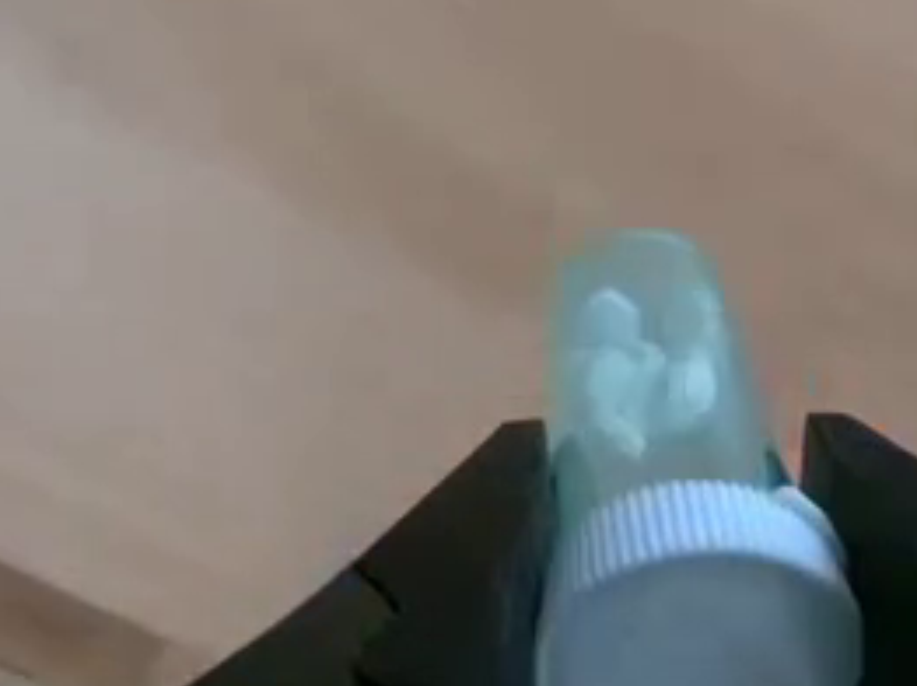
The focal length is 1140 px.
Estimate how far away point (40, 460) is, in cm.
18.9
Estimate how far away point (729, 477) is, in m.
0.091
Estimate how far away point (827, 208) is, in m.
0.192
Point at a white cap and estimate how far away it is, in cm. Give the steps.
Location: (701, 617)
Endpoints: (540, 635), (859, 635)
Size in the image = 859 − 540 = 319 px
True size ≈ 2.4 cm
Distance from the camera = focal length × true size / size in the image = 1140 × 2.4 / 319 = 8.6 cm
